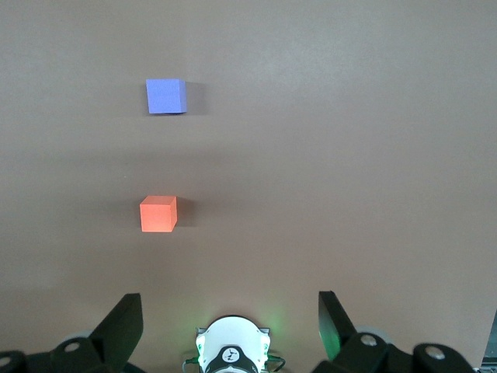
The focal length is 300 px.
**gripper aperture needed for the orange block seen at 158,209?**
2.8 inches.

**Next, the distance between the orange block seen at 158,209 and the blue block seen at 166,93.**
9.0 inches.

